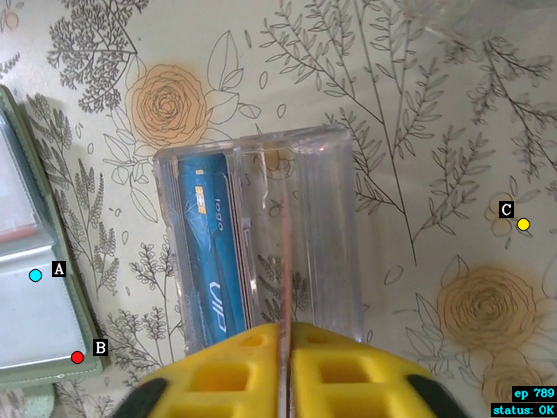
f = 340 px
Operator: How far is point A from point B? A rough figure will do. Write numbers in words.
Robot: five centimetres
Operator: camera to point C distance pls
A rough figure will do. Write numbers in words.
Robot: fourteen centimetres
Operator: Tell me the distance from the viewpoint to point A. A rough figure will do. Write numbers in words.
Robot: eighteen centimetres
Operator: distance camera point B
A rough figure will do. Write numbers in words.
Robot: eighteen centimetres
